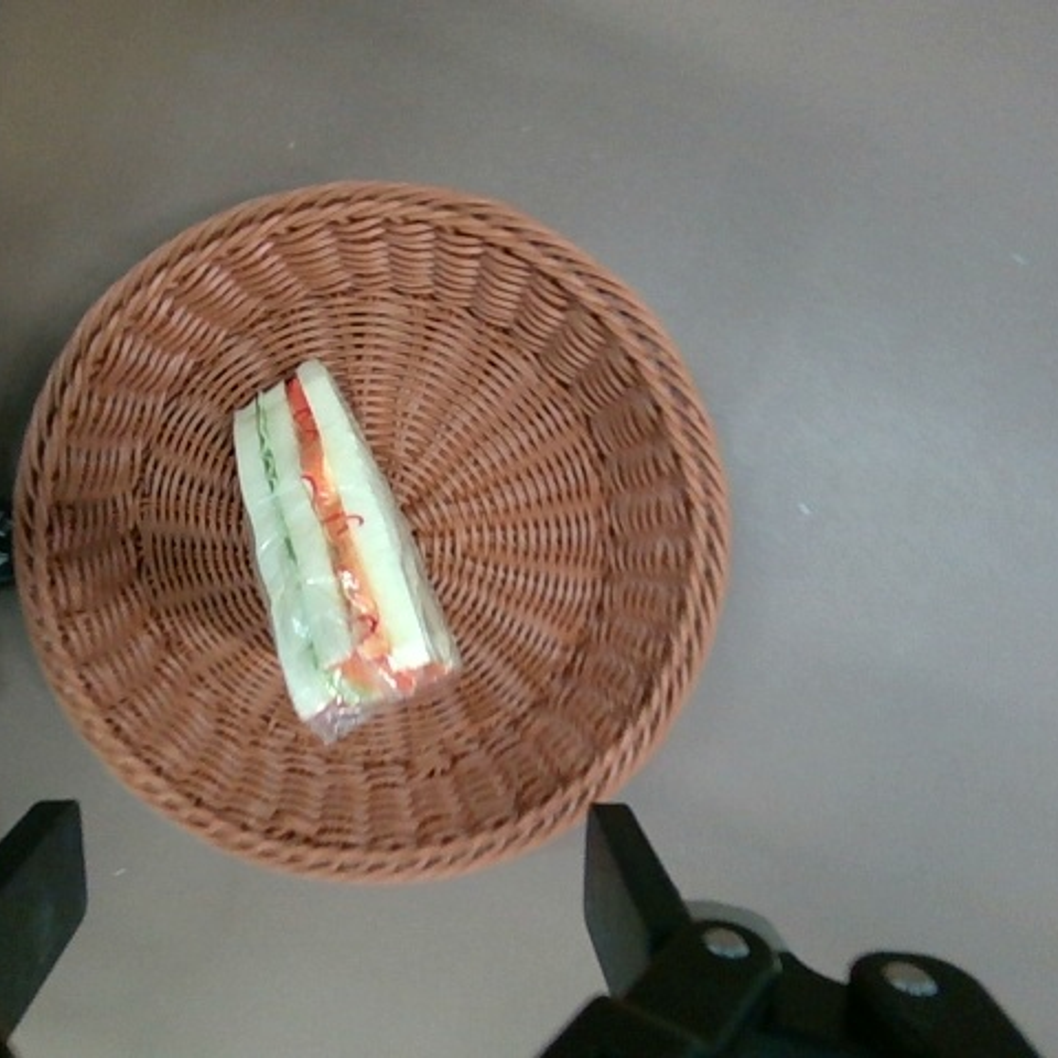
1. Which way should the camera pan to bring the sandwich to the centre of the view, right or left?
left
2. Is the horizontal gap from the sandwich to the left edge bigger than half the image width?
no
